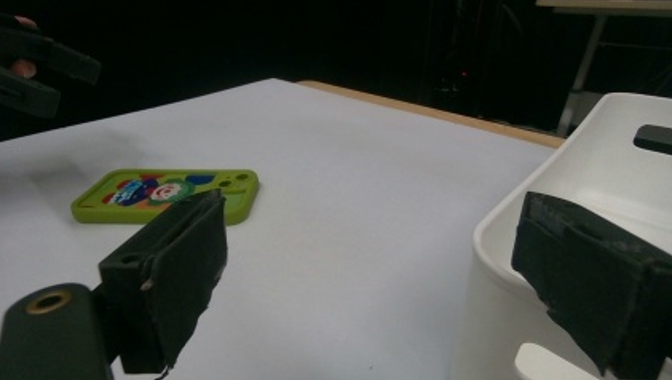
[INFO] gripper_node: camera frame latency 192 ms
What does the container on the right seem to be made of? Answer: It seems to be made of smooth, hard plastic.
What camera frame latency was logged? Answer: 192 ms
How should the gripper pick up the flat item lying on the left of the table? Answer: Gently, by its side edges.
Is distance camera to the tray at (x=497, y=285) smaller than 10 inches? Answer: Yes
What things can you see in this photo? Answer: A green phone case with a colourful design, a white container, a white tabletop and dark gripper fingers are in view.
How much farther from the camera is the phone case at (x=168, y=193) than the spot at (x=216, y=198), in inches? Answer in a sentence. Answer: Behind the spot at (x=216, y=198), at a greater camera distance, sits the phone case at (x=168, y=193), by 8.7 inches.
